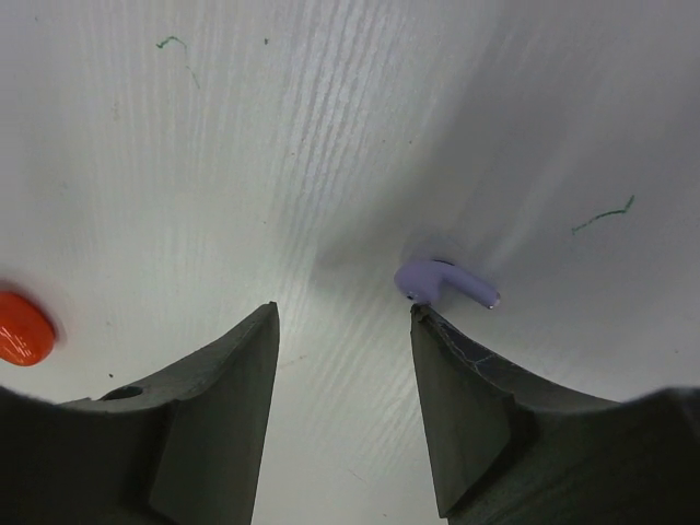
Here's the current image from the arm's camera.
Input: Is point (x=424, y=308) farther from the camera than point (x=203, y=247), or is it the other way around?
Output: point (x=203, y=247)
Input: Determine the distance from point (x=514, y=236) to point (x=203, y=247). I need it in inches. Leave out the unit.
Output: 4.6
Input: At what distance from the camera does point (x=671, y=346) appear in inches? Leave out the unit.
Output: 4.9
